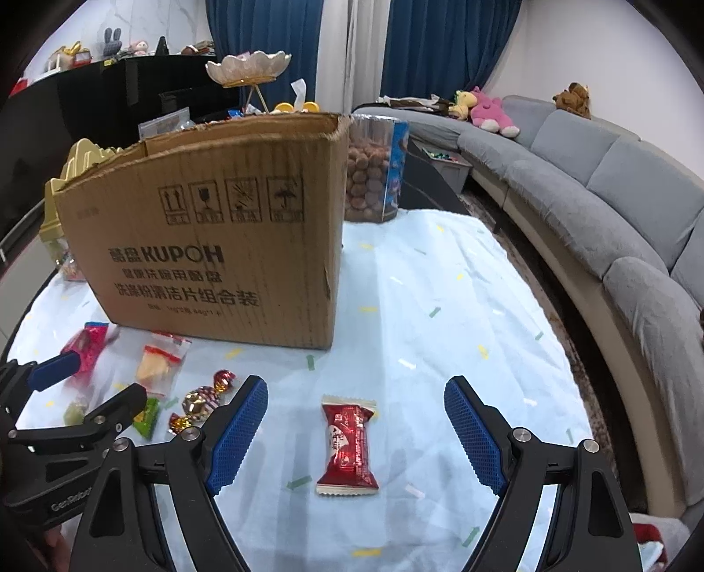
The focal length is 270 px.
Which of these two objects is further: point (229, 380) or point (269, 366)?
point (269, 366)

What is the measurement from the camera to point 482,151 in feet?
3.891

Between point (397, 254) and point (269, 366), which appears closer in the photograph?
point (269, 366)

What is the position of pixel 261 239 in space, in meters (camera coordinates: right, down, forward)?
(-0.049, -0.033, 0.133)

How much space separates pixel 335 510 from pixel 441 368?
5.03 inches

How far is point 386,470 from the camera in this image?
0.470ft

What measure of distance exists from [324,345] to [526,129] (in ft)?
7.474

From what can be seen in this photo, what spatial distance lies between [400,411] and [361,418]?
1.31 inches

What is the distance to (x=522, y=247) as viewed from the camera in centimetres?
114.3

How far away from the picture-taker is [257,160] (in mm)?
103

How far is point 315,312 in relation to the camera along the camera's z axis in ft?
0.564

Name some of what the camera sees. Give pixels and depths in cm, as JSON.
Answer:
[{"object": "red snack packet", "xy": [348, 445], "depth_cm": 13.9}]

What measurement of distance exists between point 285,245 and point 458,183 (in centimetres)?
166.2

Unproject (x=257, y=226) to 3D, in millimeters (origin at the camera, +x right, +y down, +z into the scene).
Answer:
(-50, -39, 127)

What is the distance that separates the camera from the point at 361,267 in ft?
0.923

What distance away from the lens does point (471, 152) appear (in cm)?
131.1

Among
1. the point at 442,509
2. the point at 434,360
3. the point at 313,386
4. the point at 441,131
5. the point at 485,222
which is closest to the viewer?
the point at 442,509

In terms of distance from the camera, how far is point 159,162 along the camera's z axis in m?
0.096
